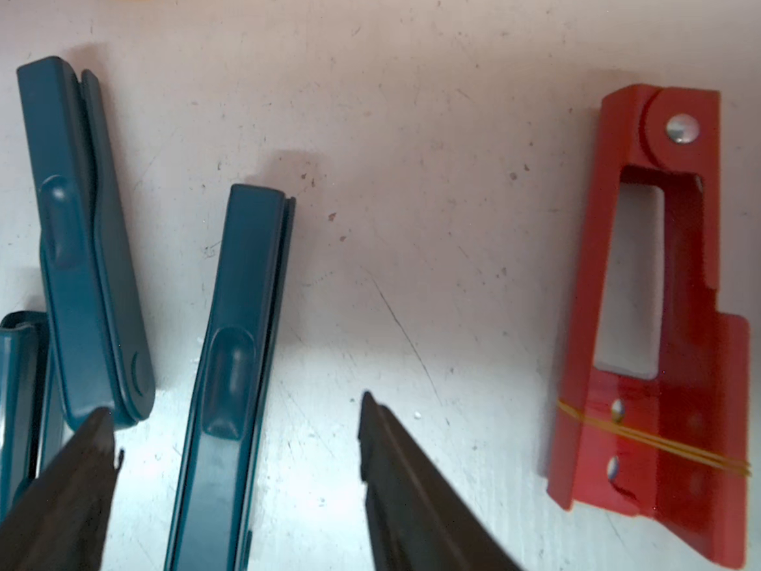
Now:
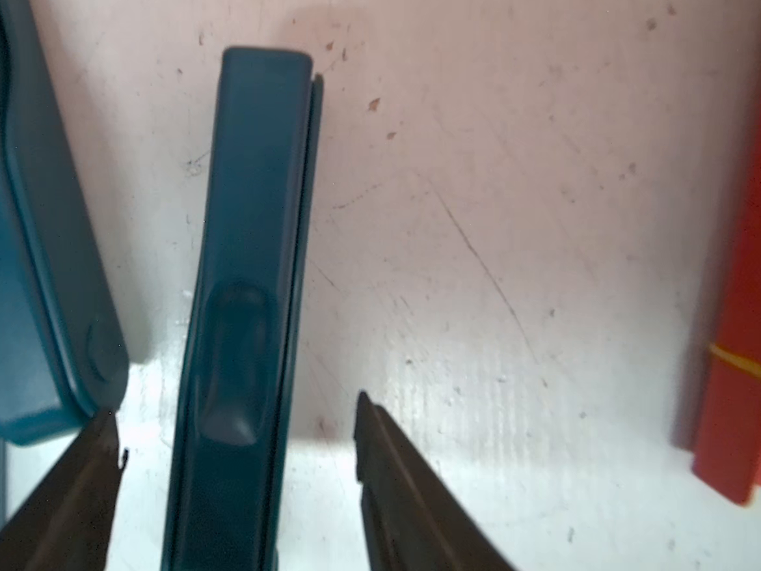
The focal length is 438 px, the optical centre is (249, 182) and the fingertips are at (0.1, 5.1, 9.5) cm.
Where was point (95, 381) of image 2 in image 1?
[136, 393]
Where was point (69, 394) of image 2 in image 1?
[120, 400]
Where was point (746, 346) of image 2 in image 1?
[575, 399]
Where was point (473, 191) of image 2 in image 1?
[397, 280]
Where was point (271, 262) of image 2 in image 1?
[254, 319]
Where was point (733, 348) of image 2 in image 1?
[567, 400]
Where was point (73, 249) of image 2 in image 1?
[127, 303]
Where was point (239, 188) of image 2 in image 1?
[236, 271]
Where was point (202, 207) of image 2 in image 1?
[213, 280]
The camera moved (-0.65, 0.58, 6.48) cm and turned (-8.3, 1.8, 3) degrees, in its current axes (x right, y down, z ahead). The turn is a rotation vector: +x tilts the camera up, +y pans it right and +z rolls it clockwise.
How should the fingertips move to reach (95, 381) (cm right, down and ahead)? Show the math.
In image 1: (136, 393)
Lens distortion: small, but non-square pixels can throw off triangulation
Depth ≈ 11.4 cm
Right of the camera ≈ -4.0 cm
Down from the camera ≈ 4.8 cm
Offset = (right, down, depth) - fingertips = (-4.0, 4.8, 11.4) - (0.1, 5.1, 9.5) = (-4.1, -0.3, 1.9) cm
Would closing now pinch that exact spot? no
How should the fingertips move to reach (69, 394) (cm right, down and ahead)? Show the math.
In image 1: (120, 400)
Lens distortion: small, but non-square pixels can throw off triangulation
Depth ≈ 10.9 cm
Right of the camera ≈ -4.5 cm
Down from the camera ≈ 4.9 cm
Offset = (right, down, depth) - fingertips = (-4.5, 4.9, 10.9) - (0.1, 5.1, 9.5) = (-4.6, -0.2, 1.4) cm
Would closing now pinch that exact spot? maybe
